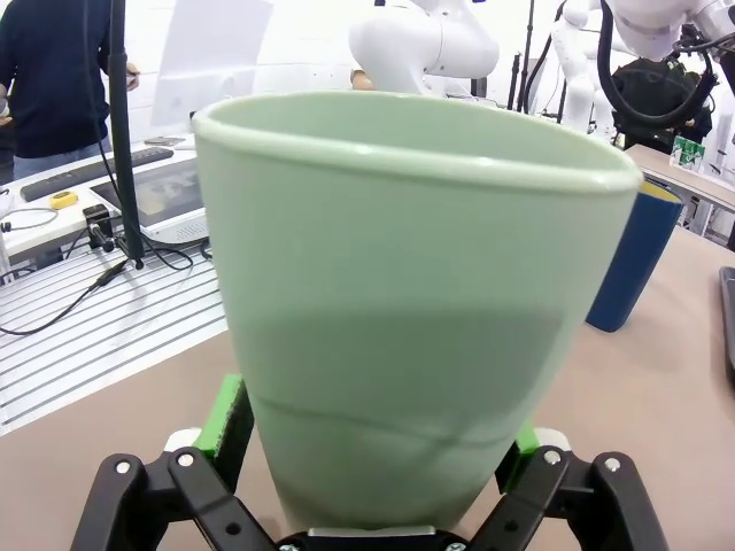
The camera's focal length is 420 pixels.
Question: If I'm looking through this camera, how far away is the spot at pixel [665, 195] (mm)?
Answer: 262 millimeters

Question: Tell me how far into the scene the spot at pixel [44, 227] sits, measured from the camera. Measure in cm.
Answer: 58.1 centimeters

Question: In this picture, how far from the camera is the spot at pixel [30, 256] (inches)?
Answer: 21.5 inches

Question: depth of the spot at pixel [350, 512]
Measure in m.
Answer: 0.094 meters

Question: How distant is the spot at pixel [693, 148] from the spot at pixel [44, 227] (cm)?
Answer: 224.2 centimeters

